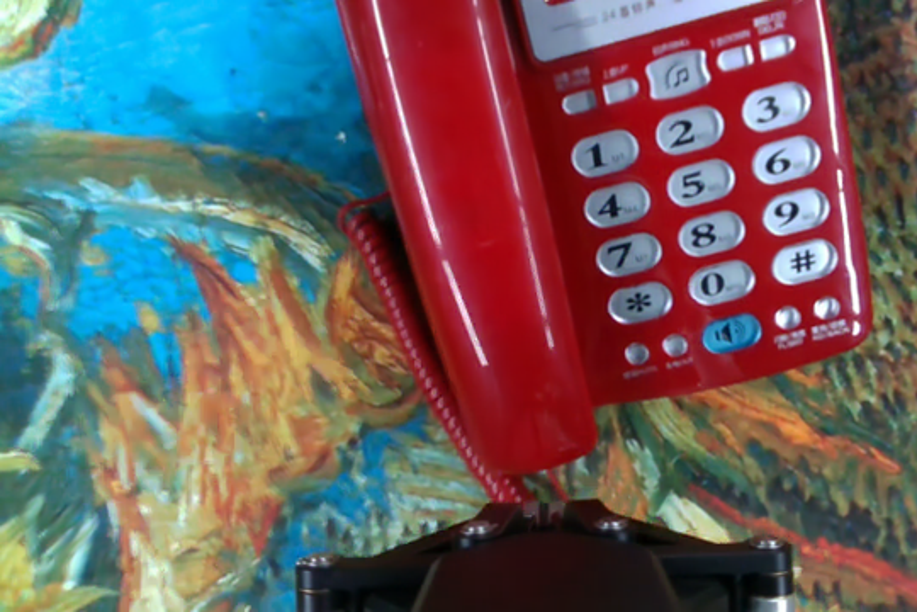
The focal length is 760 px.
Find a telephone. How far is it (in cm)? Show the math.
Pixel: (714, 187)
Edge pixels: (406, 243), (846, 133)
Apparent size = √((846 − 406)² + (243 − 133)²) = 454 px
Actual size ≈ 15.9 cm
Distance = focal length × actual size / apparent size = 760 × 15.9 / 454 = 26.6 cm
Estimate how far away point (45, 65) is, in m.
0.325
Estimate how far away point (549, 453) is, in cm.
27.1
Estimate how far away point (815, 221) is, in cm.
27.4
